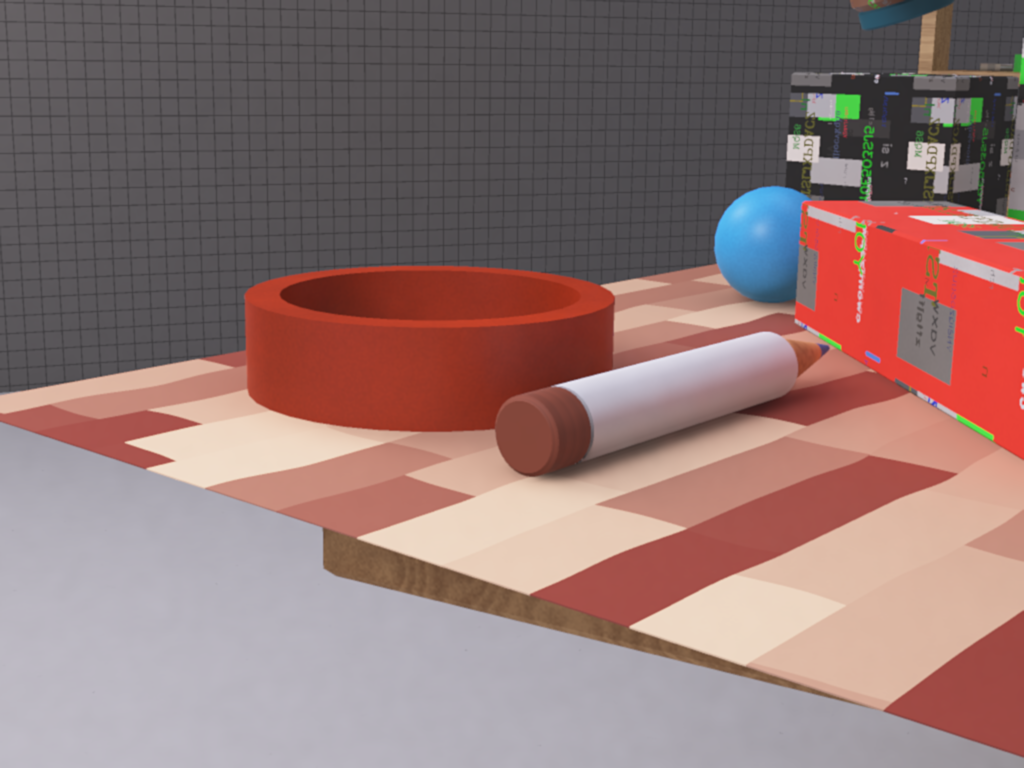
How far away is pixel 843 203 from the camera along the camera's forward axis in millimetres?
448

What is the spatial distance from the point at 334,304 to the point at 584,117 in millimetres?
2991

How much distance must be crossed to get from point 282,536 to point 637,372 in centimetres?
185.5

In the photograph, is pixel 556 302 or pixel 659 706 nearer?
pixel 556 302

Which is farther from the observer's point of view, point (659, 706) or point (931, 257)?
point (659, 706)

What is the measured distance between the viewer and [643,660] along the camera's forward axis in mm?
1712

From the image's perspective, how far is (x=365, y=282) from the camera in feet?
1.312

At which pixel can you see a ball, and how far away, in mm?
(761, 244), 481 mm

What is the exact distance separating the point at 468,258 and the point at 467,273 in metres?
2.892

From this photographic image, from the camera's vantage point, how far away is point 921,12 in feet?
3.598

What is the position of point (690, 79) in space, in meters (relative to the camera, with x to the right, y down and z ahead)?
(0.418, -0.713, 3.402)

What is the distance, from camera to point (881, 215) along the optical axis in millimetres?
417

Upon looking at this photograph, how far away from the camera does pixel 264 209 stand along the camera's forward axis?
10.108 feet

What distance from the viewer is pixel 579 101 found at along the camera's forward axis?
10.847ft

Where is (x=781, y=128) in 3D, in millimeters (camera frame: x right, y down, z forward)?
(654, -620, 3526)

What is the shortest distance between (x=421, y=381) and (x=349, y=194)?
2869 millimetres

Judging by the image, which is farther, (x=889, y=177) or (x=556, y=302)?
(x=889, y=177)

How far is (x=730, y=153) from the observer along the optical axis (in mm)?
3486
